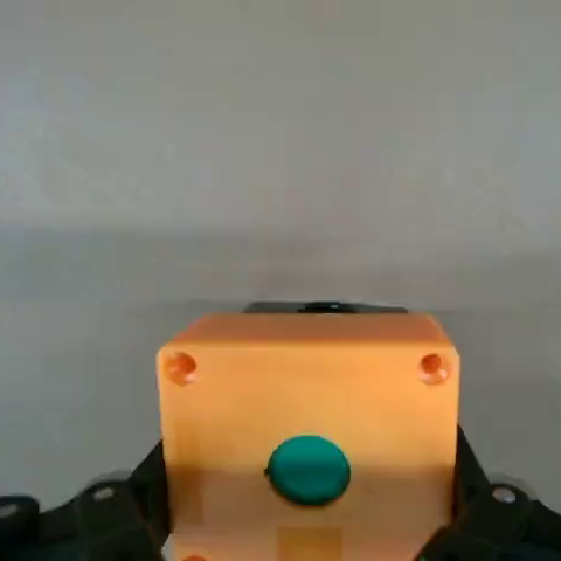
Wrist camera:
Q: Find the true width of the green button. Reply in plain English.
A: Around 2.2 cm, I'd say.
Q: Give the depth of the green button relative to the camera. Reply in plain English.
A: Maybe 11.8 cm.
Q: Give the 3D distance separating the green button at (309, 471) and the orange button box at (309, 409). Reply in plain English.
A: 1.7 cm
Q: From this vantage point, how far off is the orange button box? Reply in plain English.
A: Depth: 11.6 cm.
